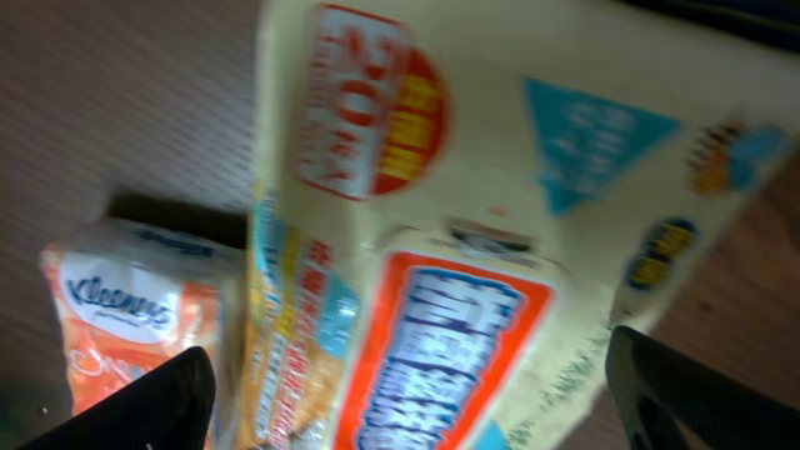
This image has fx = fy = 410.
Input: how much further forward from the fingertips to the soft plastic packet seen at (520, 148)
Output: 1.2 cm
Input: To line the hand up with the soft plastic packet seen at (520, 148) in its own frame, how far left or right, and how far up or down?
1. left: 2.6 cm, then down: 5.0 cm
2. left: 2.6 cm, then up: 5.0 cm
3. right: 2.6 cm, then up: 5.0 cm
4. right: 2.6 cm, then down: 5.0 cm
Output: 3
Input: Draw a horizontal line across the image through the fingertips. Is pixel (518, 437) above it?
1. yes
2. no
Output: 2
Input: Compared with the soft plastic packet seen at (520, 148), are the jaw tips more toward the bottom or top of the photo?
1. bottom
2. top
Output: 1
